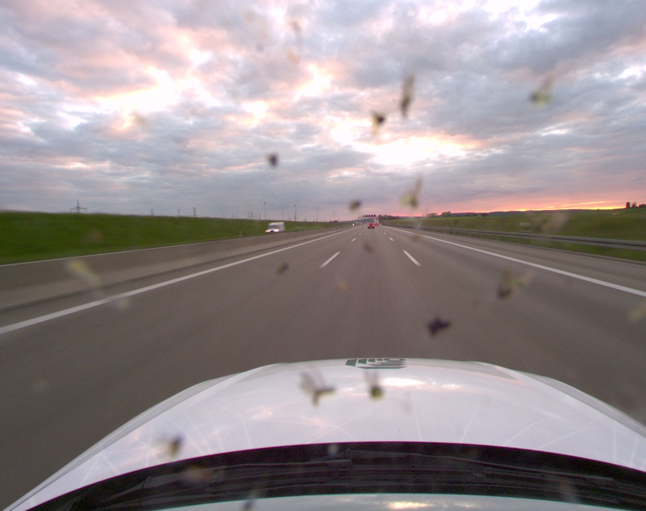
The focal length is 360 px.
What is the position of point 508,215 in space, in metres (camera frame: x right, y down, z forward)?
(17.88, -3.68, 32.63)

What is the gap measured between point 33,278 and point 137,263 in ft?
10.4

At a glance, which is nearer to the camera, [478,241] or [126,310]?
[126,310]

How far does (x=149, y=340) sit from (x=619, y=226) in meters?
20.6

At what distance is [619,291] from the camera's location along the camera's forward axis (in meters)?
6.96

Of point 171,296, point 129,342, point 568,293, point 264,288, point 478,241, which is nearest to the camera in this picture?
point 129,342

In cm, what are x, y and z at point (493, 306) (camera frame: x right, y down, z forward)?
(307, 89, 629)

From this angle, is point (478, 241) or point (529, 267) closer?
point (529, 267)

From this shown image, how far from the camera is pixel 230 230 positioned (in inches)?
3029

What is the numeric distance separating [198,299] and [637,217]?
19.7 meters

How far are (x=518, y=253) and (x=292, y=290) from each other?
12.0 m

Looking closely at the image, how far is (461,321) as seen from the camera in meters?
5.42

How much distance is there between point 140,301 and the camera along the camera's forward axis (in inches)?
316

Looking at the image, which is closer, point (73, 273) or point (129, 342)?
point (129, 342)

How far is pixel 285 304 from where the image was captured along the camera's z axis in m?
7.18

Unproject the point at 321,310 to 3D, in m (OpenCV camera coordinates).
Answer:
(0.03, 0.92, 6.53)

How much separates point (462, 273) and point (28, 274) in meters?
10.1

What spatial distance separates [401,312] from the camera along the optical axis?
6176 millimetres

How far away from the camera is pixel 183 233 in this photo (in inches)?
2324

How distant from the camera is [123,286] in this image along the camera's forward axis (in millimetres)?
10002

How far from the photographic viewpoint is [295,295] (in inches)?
313

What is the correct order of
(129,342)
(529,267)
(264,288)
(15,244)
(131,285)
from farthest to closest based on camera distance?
(15,244) > (529,267) > (131,285) > (264,288) > (129,342)

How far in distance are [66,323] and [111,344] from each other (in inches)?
70.2
